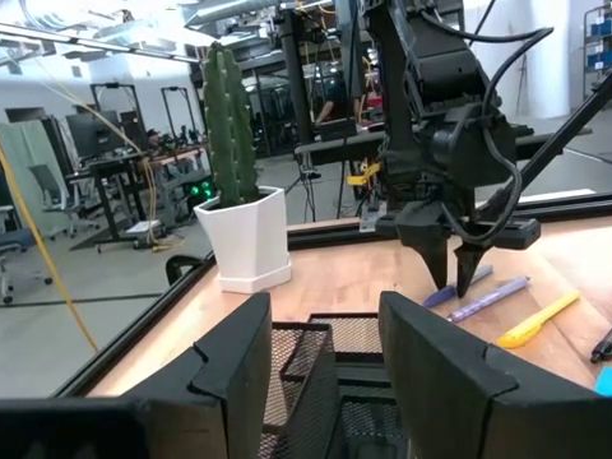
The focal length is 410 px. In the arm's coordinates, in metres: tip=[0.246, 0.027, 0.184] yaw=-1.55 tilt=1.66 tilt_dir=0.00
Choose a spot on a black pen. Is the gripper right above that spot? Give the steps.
Black pen: pixel (607, 348)
Spot straight below the gripper: below the picture
Gap right in the picture: about 0.241 m
Gap up in the picture: about 0.220 m
Picture right, in the arm's axes = (cos(yaw), sin(yaw)) = (cos(-1.55), sin(-1.55)) = (0.021, -1.000)
Picture up, in the arm's axes = (-sin(yaw), cos(yaw)) = (1.000, 0.021)
Move = gap right * picture right + gap up * picture up = 0.241 * (0.021, -1.000) + 0.220 * (1.000, 0.021) = (0.225, -0.236) m
Goal = tip + move = (0.246, 0.027) + (0.225, -0.236) = (0.471, -0.209) m
Length of the move = sqrt(0.225^2 + (-0.236)^2) = 0.326 m
Lined up (within 0.02 m)? 0.326 >= 0.02, so no
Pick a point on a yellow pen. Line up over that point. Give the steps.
Yellow pen: pixel (519, 335)
Spot straight below the gripper: below the picture
Gap right in the picture: about 0.186 m
Gap up in the picture: about 0.262 m
Picture right, in the arm's axes = (cos(yaw), sin(yaw)) = (cos(-1.55), sin(-1.55)) = (0.021, -1.000)
Picture up, in the arm's axes = (-sin(yaw), cos(yaw)) = (1.000, 0.021)
Move = gap right * picture right + gap up * picture up = 0.186 * (0.021, -1.000) + 0.262 * (1.000, 0.021) = (0.266, -0.180) m
Goal = tip + move = (0.246, 0.027) + (0.266, -0.180) = (0.512, -0.153) m
Length of the move = sqrt(0.266^2 + (-0.180)^2) = 0.321 m
Already lined up (within 0.02 m)? 0.321 >= 0.02, so no
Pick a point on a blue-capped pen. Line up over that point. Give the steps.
Blue-capped pen: pixel (446, 293)
Spot straight below the gripper: below the picture
Gap right in the picture: about 0.159 m
Gap up in the picture: about 0.376 m
Picture right, in the arm's axes = (cos(yaw), sin(yaw)) = (cos(-1.55), sin(-1.55)) = (0.021, -1.000)
Picture up, in the arm's axes = (-sin(yaw), cos(yaw)) = (1.000, 0.021)
Move = gap right * picture right + gap up * picture up = 0.159 * (0.021, -1.000) + 0.376 * (1.000, 0.021) = (0.379, -0.151) m
Goal = tip + move = (0.246, 0.027) + (0.379, -0.151) = (0.625, -0.124) m
Length of the move = sqrt(0.379^2 + (-0.151)^2) = 0.408 m
Already lined up (within 0.02 m)? 0.408 >= 0.02, so no
